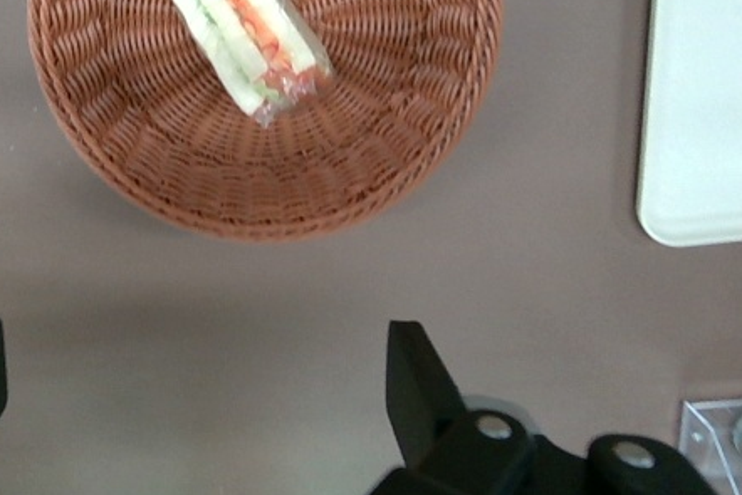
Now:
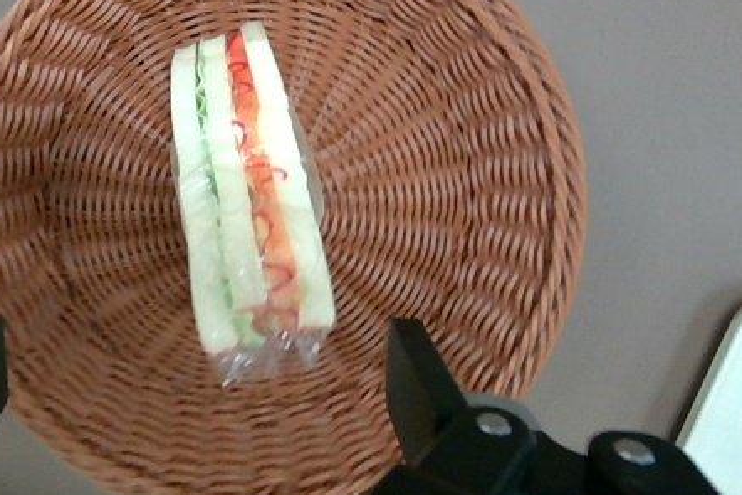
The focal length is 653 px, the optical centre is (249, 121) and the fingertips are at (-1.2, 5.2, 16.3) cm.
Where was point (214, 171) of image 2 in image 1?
[206, 9]
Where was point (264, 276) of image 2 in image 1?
[261, 55]
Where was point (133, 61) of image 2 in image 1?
out of view
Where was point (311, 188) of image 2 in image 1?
out of view
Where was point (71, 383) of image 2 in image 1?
[199, 191]
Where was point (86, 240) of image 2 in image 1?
[162, 101]
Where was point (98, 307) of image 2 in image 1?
[192, 140]
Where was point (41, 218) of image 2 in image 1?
[125, 101]
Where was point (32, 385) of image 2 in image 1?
[173, 201]
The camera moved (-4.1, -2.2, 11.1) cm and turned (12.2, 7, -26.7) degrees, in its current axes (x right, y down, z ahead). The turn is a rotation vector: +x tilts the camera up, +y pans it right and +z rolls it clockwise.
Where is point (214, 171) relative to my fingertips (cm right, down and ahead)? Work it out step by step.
Same point in image 1: (206, 9)
Lens distortion: small
With the camera's turn undone = (206, 9) rotated by (-12.2, -7, 26.7) degrees = (152, 118)
Parallax in x = 152 − 214 = -62 px
Pixels from centre = 152 − 249 = -97 px
Depth = (focal length × move right − pixels from centre × move ahead) / parallax = (653 × (-4.1) − (-97) × 11.1) / (-62) = (-2677.3 − (-1076.7)) / (-62) = -1600.6 / (-62) = 25.8 cm
Right of the camera = (x − centre x) × depth / focal length = (214 − 249) × 25.8 / 653 = -1.4 cm
Down from the camera = (y − centre y) × depth / focal length = (171 − 121) × 25.8 / 653 = 2.0 cm
From the fingertips = (right, down, depth) − fingertips = (-1.4, 2.0, 25.8) − (-1.2, 5.2, 16.3) = (-0.2, -3.2, 9.5) cm
Between the fingers? no
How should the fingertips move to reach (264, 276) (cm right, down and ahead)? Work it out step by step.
Same point in image 1: (261, 55)
Lens distortion: small
With the camera's turn undone = (261, 55) rotated by (-12.2, -7, 26.7) degrees = (180, 184)
Parallax in y = 184 − 276 = -92 px
Pixels from centre = 184 − 121 = 63 px
Depth = (focal length × move down − pixels from centre × move ahead) / parallax = (653 × (-2.2) − 63 × 11.1) / (-92) = (-1436.6 − 699.3) / (-92) = -2135.9 / (-92) = 23.2 cm
Right of the camera = (x − centre x) × depth / focal length = (264 − 249) × 23.2 / 653 = 0.5 cm
Down from the camera = (y − centre y) × depth / focal length = (276 − 121) × 23.2 / 653 = 5.5 cm
From the fingertips = (right, down, depth) − fingertips = (0.5, 5.5, 23.2) − (-1.2, 5.2, 16.3) = (1.7, 0.3, 6.9) cm
Between the fingers? no
